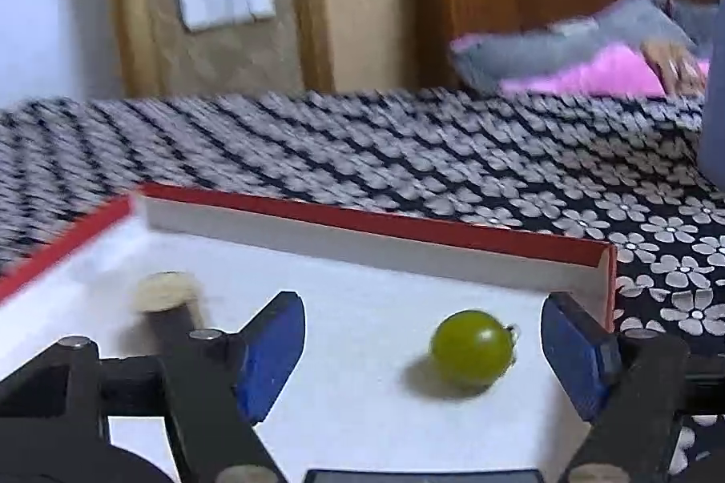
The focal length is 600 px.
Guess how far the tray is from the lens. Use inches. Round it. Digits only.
13
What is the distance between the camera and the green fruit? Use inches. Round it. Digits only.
9
